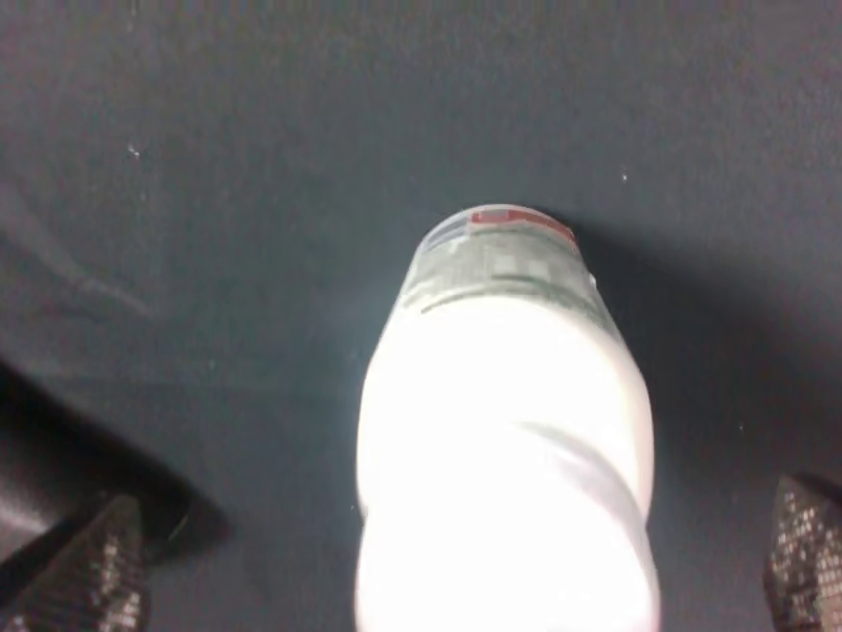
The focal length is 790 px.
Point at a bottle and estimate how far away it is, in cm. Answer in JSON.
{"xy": [507, 448], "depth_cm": 11.1}
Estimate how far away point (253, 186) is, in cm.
24.5
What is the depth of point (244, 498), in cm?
27.5
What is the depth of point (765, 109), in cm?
22.8
